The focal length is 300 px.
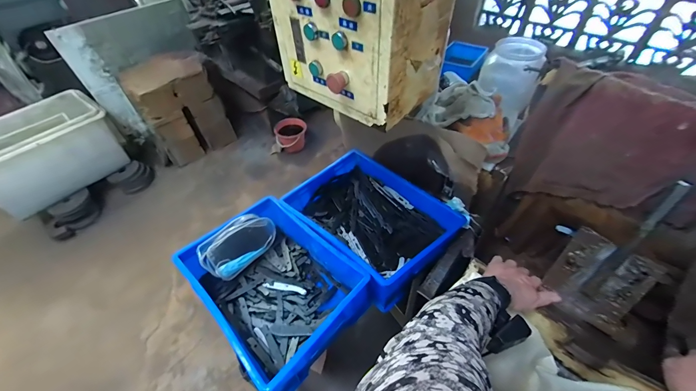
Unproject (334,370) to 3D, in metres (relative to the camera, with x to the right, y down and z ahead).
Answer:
(-0.059, 0.744, 1.279)

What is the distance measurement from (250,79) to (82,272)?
1.547 metres

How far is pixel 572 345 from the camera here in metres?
0.536

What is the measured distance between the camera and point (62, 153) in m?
1.656

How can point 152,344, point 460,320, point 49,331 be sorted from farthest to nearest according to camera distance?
point 49,331, point 152,344, point 460,320

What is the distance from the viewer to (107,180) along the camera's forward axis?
1864mm

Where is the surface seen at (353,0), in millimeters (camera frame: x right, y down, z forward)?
(9, -296, 456)

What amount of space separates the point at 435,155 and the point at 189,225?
5.232ft

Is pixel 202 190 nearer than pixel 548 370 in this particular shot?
No

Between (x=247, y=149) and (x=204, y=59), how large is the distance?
65.4 centimetres

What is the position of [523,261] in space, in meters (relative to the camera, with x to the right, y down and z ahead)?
(0.482, 0.181, 0.824)

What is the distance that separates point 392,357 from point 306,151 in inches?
81.80

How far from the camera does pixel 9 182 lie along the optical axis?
1.515 meters

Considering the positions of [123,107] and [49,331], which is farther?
[123,107]

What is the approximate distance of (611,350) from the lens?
0.600m

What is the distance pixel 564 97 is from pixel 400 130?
358 mm

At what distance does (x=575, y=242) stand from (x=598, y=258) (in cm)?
4.9

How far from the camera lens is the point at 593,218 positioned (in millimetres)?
605

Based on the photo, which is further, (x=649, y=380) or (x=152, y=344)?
(x=152, y=344)

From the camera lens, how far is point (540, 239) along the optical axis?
76.1cm

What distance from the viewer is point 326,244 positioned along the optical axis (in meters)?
0.743

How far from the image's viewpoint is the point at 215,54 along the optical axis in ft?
6.926

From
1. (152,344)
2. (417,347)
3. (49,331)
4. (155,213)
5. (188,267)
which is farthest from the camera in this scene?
(155,213)
